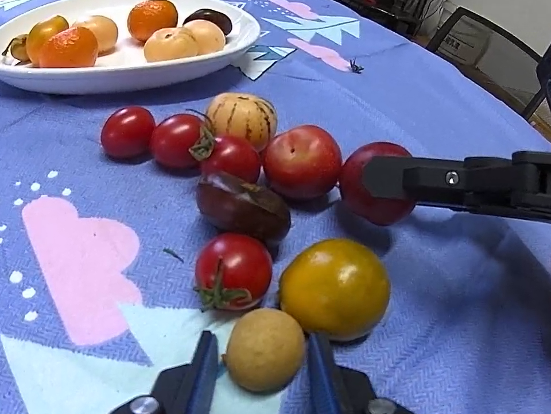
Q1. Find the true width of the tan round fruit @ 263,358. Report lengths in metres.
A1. Just about 0.026 metres.

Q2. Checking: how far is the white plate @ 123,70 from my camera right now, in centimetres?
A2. About 18.1 centimetres.

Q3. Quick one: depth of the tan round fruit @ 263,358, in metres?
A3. Looks like 0.109 metres.

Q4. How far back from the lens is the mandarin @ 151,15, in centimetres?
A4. Roughly 24.7 centimetres from the viewpoint.

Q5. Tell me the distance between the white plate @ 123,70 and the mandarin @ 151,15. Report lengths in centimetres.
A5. 11.6 centimetres or so.

